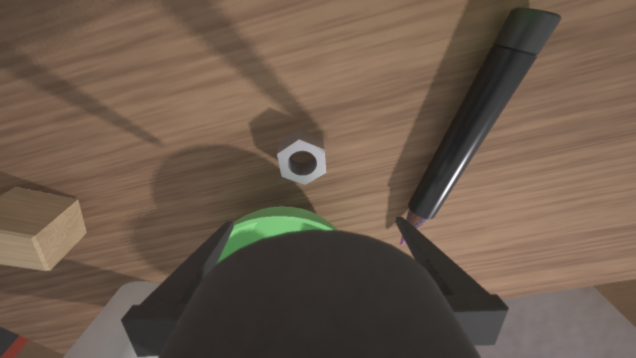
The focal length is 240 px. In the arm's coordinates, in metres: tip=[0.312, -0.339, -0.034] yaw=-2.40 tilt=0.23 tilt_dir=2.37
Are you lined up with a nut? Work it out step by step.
Nut: at (297, 168)
Where the gripper would land: (313, 183)
Offset right in the picture ≈ -0.010 m
Offset up in the picture ≈ 0.016 m
Picture right, in the arm's axes = (cos(yaw), sin(yaw)) = (cos(-2.40), sin(-2.40)) = (-0.737, -0.675)
Picture up, in the arm's axes = (-sin(yaw), cos(yaw)) = (0.675, -0.737)
Move = offset right * picture right + offset up * picture up = -0.010 * (-0.737, -0.675) + 0.016 * (0.675, -0.737) = (0.018, -0.005) m
Goal = tip + move = (0.312, -0.339) + (0.018, -0.005) = (0.330, -0.344) m
Length of the move = sqrt(0.018^2 + (-0.005)^2) = 0.019 m
Lined up (within 0.02 m)? 0.019 < 0.02, so yes
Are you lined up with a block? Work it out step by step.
Block: at (38, 228)
Where the gripper would land: (313, 183)
Offset right in the picture ≈ -0.156 m
Offset up in the picture ≈ -0.006 m
Picture right, in the arm's axes = (cos(yaw), sin(yaw)) = (cos(-2.40), sin(-2.40)) = (-0.737, -0.675)
Picture up, in the arm's axes = (-sin(yaw), cos(yaw)) = (0.675, -0.737)
Move = offset right * picture right + offset up * picture up = -0.156 * (-0.737, -0.675) + (-0.006) * (0.675, -0.737) = (0.111, 0.110) m
Goal = tip + move = (0.312, -0.339) + (0.111, 0.110) = (0.423, -0.229) m
Length of the move = sqrt(0.111^2 + 0.110^2) = 0.156 m
Lined up (within 0.02 m)? 0.156 >= 0.02, so no
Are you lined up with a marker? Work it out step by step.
Marker: at (482, 106)
Where the gripper would land: (313, 183)
Offset right in the picture ≈ 0.081 m
Offset up in the picture ≈ 0.055 m
Picture right, in the arm's axes = (cos(yaw), sin(yaw)) = (cos(-2.40), sin(-2.40)) = (-0.737, -0.675)
Picture up, in the arm's axes = (-sin(yaw), cos(yaw)) = (0.675, -0.737)
Move = offset right * picture right + offset up * picture up = 0.081 * (-0.737, -0.675) + 0.055 * (0.675, -0.737) = (-0.023, -0.095) m
Goal = tip + move = (0.312, -0.339) + (-0.023, -0.095) = (0.289, -0.434) m
Length of the move = sqrt((-0.023)^2 + (-0.095)^2) = 0.098 m
Lined up (within 0.02 m)? 0.098 >= 0.02, so no
